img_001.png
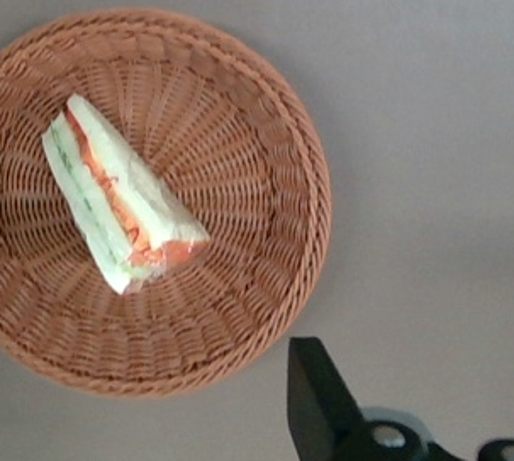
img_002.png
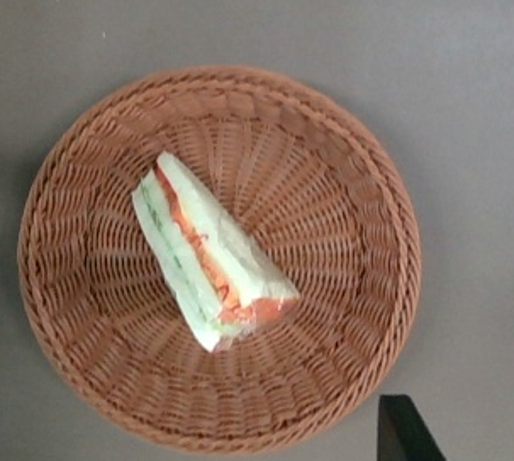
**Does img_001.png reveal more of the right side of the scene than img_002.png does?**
yes

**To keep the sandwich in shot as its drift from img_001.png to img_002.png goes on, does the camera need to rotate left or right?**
right

